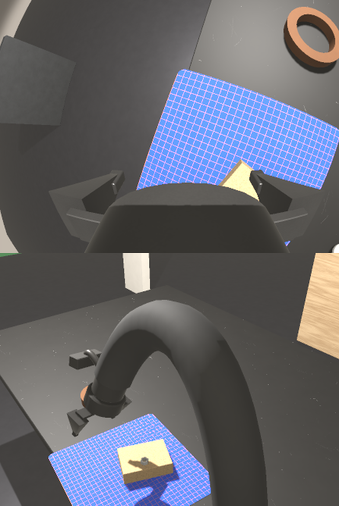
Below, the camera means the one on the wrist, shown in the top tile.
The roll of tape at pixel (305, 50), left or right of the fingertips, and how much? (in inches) right by 7.0
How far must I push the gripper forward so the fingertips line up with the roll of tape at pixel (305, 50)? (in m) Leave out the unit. 0.114
